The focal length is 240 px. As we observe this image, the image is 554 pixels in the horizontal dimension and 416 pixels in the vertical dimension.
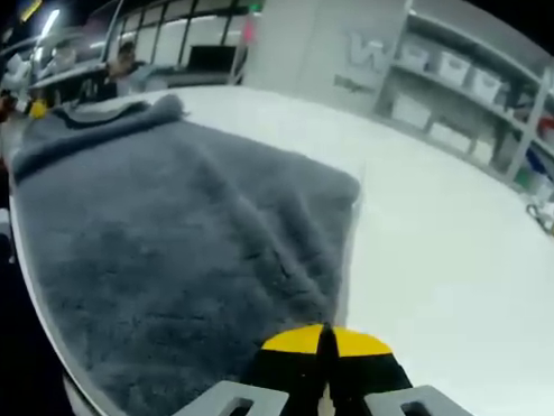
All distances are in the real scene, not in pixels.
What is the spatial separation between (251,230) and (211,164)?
0.10m

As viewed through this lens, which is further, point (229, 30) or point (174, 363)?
point (229, 30)

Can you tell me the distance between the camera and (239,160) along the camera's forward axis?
26.4 cm

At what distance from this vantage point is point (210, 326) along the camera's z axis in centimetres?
10.5

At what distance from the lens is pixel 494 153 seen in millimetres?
1868

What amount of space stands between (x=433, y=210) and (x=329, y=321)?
0.25 m

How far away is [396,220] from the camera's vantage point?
0.23 m

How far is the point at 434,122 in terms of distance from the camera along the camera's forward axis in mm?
1899

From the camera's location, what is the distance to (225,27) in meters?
3.16

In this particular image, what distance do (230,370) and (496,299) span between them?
23.0cm

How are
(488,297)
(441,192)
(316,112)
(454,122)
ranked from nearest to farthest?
1. (488,297)
2. (441,192)
3. (316,112)
4. (454,122)

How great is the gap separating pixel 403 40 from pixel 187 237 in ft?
9.57

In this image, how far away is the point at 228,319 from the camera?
0.11 m

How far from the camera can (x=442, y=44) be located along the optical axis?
167.5 cm

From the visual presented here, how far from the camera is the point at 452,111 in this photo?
6.506 ft

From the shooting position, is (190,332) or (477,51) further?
(477,51)

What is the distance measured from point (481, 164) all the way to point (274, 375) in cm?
267.4

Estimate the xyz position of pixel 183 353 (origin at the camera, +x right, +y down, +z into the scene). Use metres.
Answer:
(-0.047, 0.066, 0.090)

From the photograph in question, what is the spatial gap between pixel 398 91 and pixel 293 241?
9.060 ft

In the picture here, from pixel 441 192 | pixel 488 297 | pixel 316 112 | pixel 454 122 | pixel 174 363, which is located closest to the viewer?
pixel 174 363

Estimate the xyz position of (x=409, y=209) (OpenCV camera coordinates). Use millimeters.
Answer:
(161, 0, 259)

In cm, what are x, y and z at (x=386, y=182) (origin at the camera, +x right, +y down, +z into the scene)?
(15.8, -3.9, 32.1)

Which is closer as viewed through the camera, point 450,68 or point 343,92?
point 450,68
